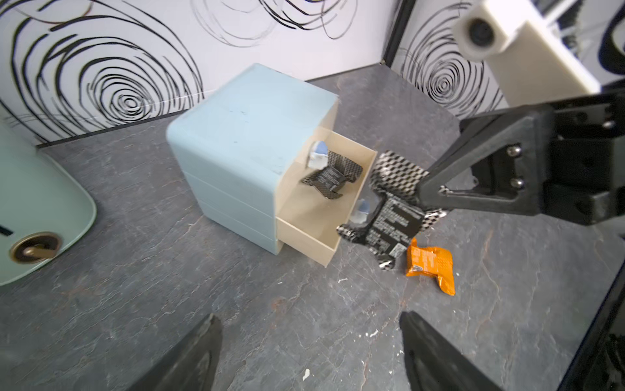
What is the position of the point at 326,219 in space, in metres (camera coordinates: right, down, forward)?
(0.023, 0.029, 0.304)

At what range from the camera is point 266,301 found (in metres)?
0.295

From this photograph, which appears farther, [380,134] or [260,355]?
[380,134]

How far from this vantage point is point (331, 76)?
2.115ft

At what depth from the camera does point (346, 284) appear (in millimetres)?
320

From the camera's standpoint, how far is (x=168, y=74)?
468 millimetres

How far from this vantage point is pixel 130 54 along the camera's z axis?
415 mm

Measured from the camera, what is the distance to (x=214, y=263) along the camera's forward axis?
1.034 feet

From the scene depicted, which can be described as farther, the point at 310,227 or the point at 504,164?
the point at 310,227

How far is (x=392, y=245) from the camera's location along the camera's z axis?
0.585 feet

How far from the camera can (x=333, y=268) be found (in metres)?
0.331

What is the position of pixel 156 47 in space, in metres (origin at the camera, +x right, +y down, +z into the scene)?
(-0.301, -0.277, 0.429)

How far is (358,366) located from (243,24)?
63.5cm

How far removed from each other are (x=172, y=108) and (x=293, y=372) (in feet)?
1.809

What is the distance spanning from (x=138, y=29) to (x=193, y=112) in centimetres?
32.2

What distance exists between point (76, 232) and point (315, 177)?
12.87 inches

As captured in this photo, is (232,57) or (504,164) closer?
(504,164)
